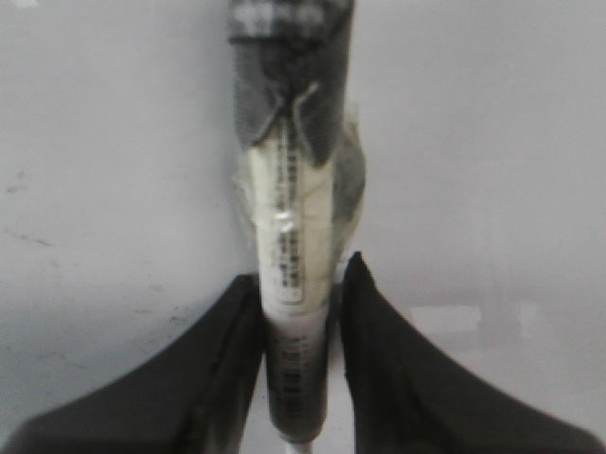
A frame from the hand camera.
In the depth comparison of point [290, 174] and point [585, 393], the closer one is point [290, 174].
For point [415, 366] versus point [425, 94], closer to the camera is point [415, 366].
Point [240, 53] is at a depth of 3 in.
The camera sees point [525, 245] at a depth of 5 in.
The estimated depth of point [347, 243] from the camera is 4 in.
